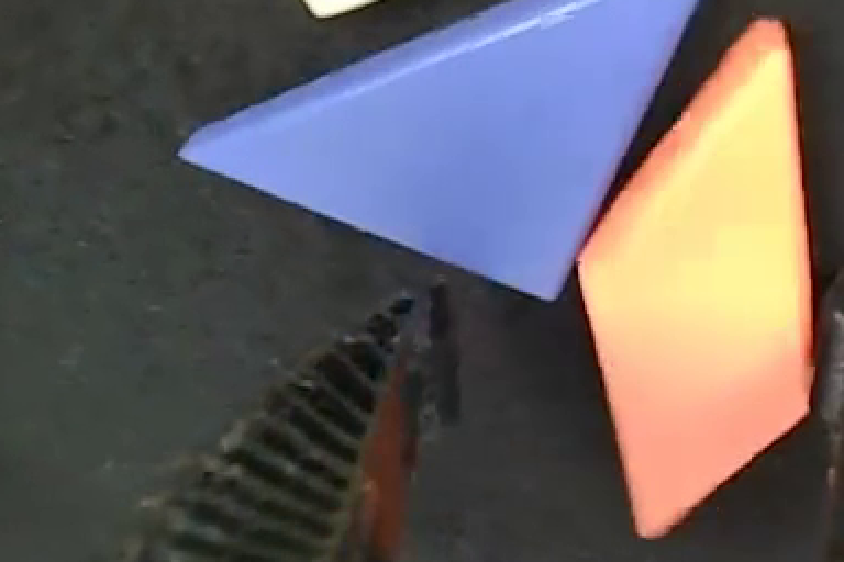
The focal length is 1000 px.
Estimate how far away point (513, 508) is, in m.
0.150
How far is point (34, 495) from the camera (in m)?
0.168
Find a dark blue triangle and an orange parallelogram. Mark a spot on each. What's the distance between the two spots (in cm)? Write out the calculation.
Dark blue triangle: at (469, 145), depth ≈ 11.2 cm
Orange parallelogram: at (695, 266), depth ≈ 11.5 cm
Gap in the image plane ≈ 2.9 cm
Depth gap = 11.5 − 11.2 = 0.3 cm
Straight-line distance = √(gap in the image plane² + depth gap²) = √(2.9² + 0.3²) = 2.9 cm
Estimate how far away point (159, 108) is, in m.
0.124
